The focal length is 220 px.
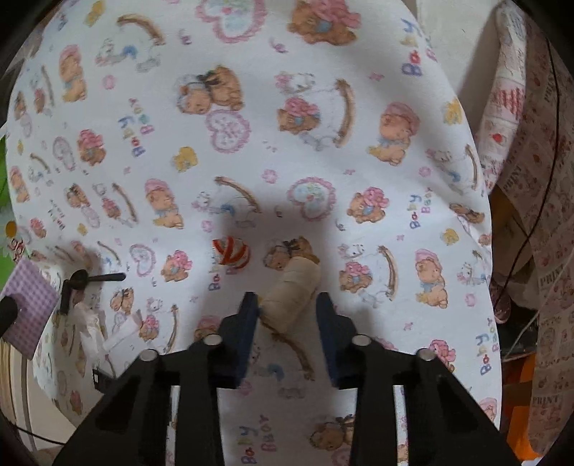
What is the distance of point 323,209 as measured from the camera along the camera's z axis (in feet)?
0.517

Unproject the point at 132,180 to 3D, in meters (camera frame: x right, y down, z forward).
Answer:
(-0.112, -0.044, 0.127)

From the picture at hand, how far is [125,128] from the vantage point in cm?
9.8

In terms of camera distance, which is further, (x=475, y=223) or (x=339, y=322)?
(x=475, y=223)

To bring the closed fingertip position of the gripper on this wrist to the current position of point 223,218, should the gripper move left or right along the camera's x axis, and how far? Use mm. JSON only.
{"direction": "left", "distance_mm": 48}

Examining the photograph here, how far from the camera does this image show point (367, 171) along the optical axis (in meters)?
0.137

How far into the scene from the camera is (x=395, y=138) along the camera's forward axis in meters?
0.112

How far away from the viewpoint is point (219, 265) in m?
0.169

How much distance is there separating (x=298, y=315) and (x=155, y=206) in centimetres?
13.0

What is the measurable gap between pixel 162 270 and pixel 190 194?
0.263ft

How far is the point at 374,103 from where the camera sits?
9.6cm

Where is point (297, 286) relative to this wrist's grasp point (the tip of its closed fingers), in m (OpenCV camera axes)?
(0.006, -0.009, 0.002)

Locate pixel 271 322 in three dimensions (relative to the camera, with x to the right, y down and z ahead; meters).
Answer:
(-0.009, 0.046, 0.120)

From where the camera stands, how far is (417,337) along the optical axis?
4.52 inches

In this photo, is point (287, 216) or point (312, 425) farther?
point (287, 216)

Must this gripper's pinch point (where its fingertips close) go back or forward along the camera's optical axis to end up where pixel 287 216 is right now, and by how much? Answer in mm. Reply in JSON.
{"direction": "forward", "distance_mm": 31}

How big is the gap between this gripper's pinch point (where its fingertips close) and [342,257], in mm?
54

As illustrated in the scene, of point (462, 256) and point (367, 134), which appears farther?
point (462, 256)

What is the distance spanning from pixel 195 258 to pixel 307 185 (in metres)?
0.108

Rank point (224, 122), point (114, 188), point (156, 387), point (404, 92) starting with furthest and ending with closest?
point (114, 188) → point (224, 122) → point (404, 92) → point (156, 387)

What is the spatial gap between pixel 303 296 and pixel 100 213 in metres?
0.191

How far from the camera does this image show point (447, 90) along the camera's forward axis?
0.070 meters

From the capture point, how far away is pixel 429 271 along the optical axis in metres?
0.138

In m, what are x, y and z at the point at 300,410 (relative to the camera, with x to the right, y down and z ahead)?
(0.008, 0.101, 0.103)

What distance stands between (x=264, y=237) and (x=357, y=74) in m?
0.129

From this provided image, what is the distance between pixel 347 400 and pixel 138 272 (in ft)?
0.676

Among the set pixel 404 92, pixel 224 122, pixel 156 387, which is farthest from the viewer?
pixel 224 122
